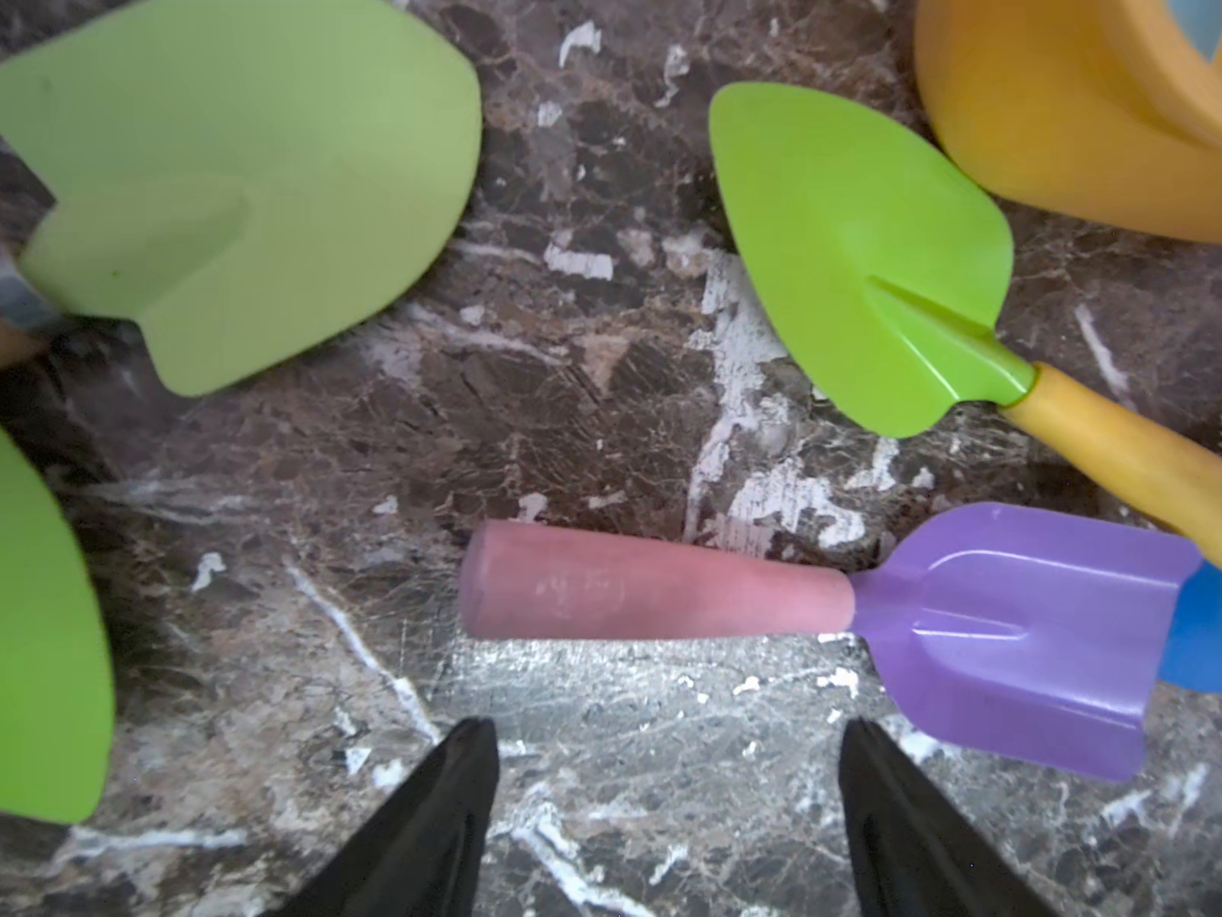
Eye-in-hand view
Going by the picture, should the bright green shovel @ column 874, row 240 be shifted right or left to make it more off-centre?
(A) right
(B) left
(A)
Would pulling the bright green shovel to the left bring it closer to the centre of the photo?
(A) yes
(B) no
(A)
